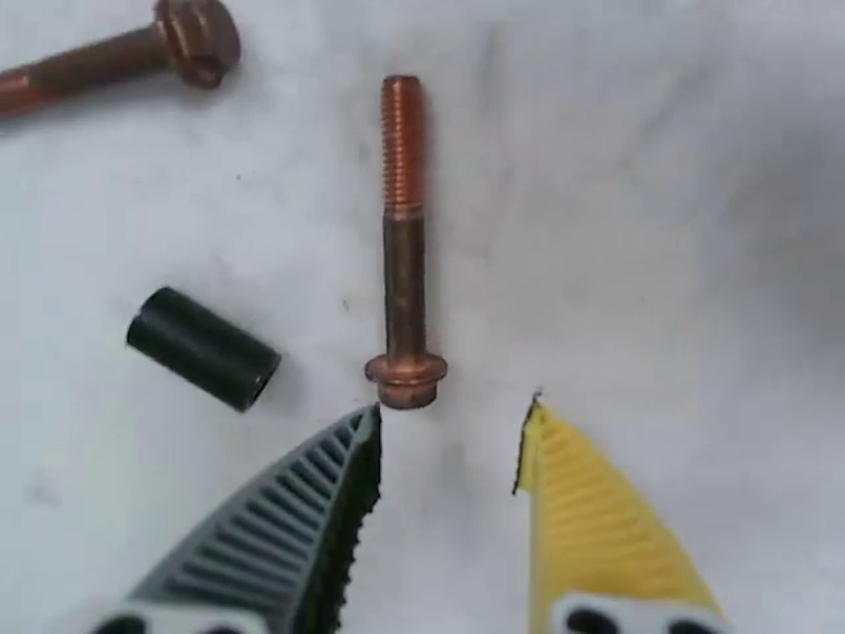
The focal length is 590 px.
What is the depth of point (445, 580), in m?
0.19
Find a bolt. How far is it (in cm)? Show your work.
Location: (405, 252)
Opposite edges: (404, 409), (421, 90)
Size in pixels = √((421 − 404)² + (409 − 90)²) = 319 px
Actual size ≈ 7.8 cm
Depth = focal length × actual size ÷ size in pixels = 590 × 7.8 ÷ 319 = 14.4 cm
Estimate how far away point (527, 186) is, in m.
0.15
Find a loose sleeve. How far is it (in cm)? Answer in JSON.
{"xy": [205, 346], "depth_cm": 15.6}
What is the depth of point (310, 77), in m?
0.15
